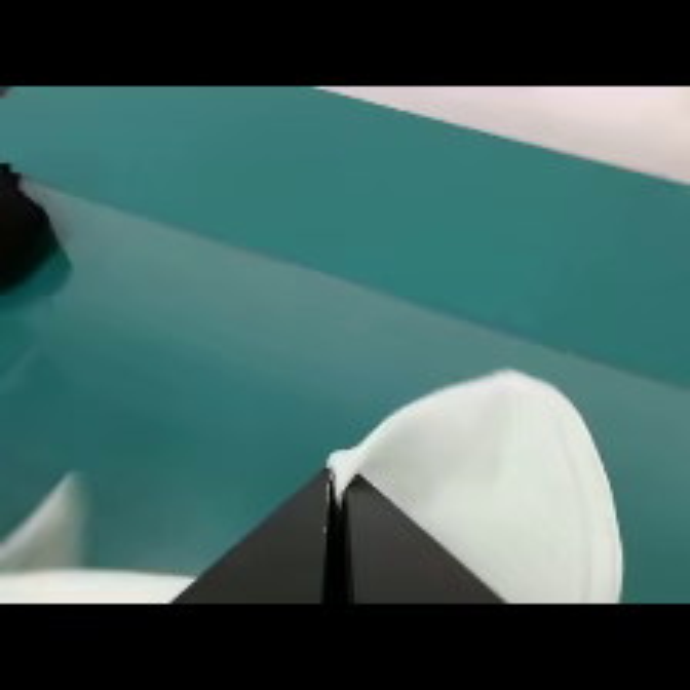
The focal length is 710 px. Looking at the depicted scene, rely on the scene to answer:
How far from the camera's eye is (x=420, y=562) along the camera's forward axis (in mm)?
118

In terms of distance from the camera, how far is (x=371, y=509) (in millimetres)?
142

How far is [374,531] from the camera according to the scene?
0.432 feet

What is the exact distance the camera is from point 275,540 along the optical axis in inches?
4.95

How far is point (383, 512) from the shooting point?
0.141 metres

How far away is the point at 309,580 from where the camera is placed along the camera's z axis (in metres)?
0.111
